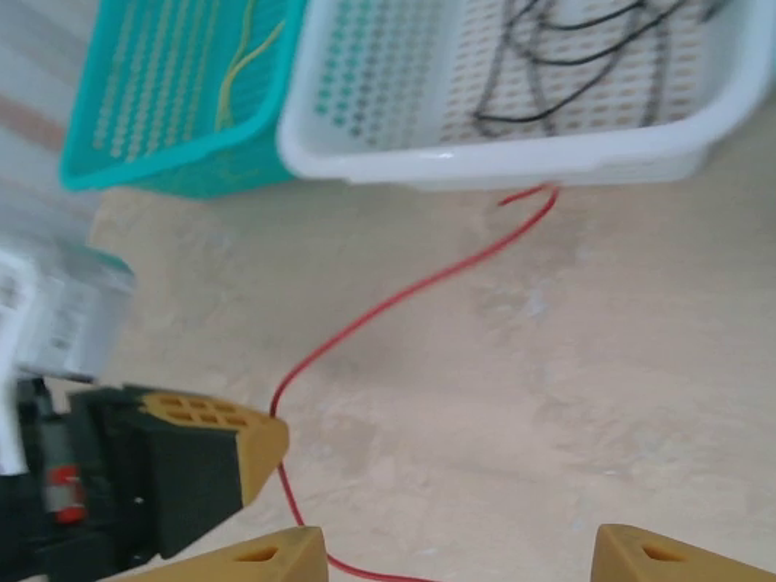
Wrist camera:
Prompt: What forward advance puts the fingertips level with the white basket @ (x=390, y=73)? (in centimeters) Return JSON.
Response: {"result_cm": 36.8}

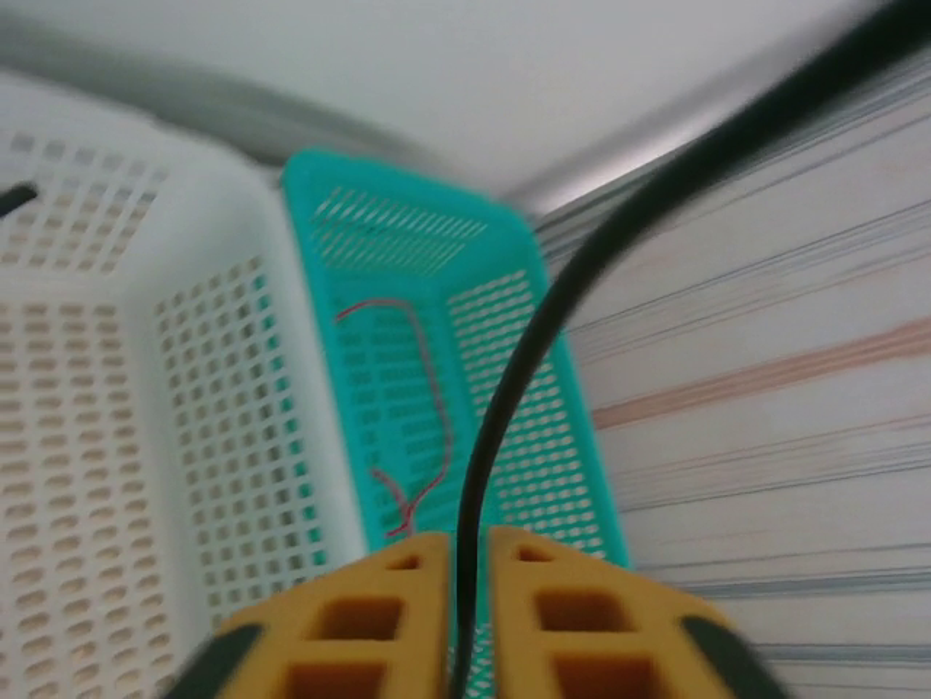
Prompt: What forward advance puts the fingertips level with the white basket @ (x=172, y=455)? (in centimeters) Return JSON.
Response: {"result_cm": 17.3}

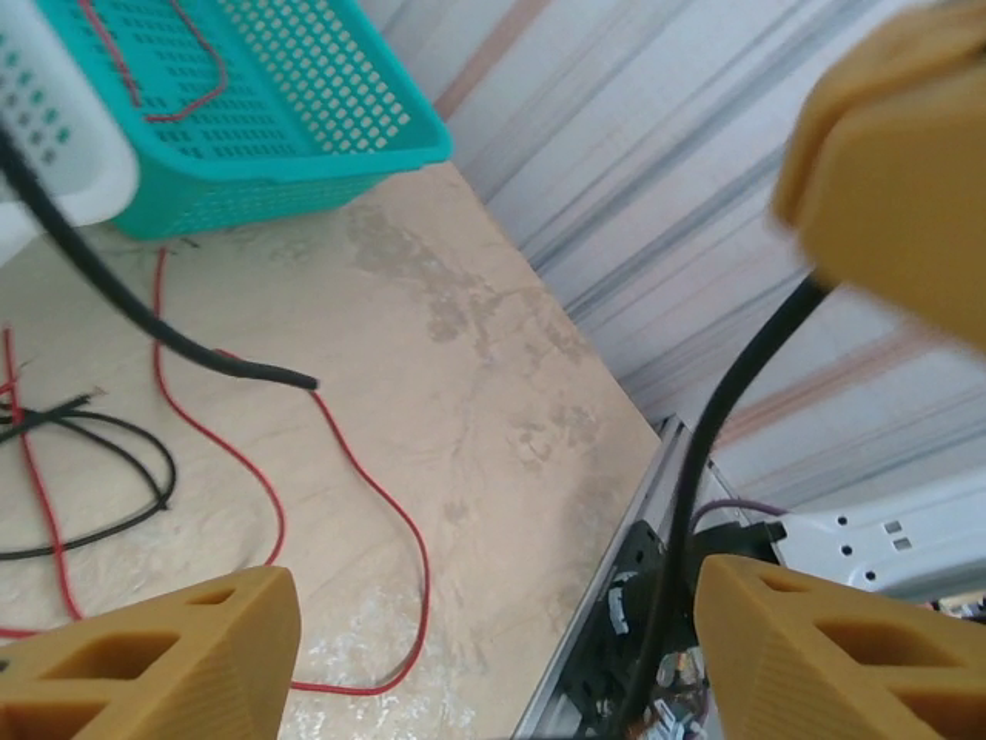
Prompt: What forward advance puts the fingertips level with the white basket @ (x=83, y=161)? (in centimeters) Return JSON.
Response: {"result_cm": 20.1}

